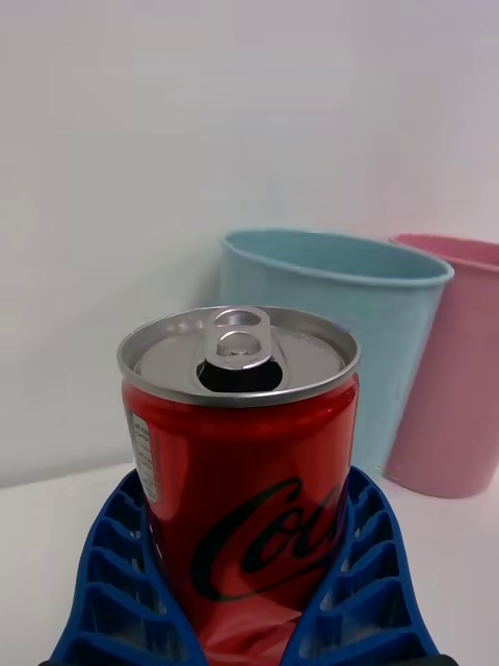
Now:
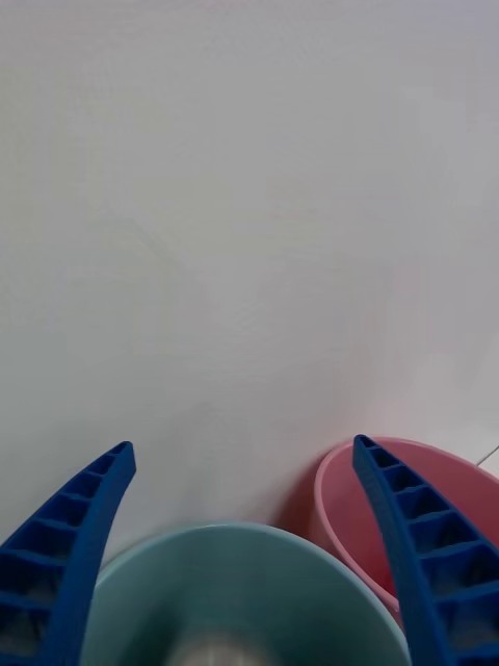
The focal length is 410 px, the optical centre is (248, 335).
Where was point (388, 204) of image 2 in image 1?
[451, 22]
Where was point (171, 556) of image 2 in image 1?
[293, 243]
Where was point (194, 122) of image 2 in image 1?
out of view
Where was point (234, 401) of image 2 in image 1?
[338, 147]
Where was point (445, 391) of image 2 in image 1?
out of view
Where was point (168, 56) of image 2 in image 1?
out of view
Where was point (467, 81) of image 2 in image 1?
out of view
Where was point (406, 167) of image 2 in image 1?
out of view
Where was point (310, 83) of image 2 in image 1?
out of view
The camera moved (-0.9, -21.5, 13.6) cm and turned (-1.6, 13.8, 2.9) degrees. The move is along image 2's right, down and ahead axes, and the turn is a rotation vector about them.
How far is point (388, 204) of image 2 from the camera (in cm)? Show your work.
Match in image 1: (451, 22)
Lens distortion: small
Corrected for the turn = (451, 22) rotated by (1.6, -13.8, -2.9) degrees = (327, 22)
Disparity in y = 22 - 204 = -182 px
Pixels from centre = 22 - 335 = -313 px
Depth = (focal length * move down - pixels from centre * move ahead) / disparity = (410 * (-21.5) - (-313) * 13.6) / (-182) = (-8815 - (-4256.8)) / (-182) = -4558.2 / (-182) = 25.0 cm
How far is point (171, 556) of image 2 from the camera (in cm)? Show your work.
Match in image 1: (293, 243)
Lens distortion: small
Corrected for the turn = (293, 243) rotated by (1.6, -13.8, -2.9) degrees = (189, 231)
Disparity in y = 231 - 556 = -325 px
Pixels from centre = 231 - 335 = -104 px
Depth = (focal length * move down - pixels from centre * move ahead) / disparity = (410 * (-21.5) - (-104) * 13.6) / (-325) = (-8815 - (-1414.4)) / (-325) = -7400.6 / (-325) = 22.8 cm
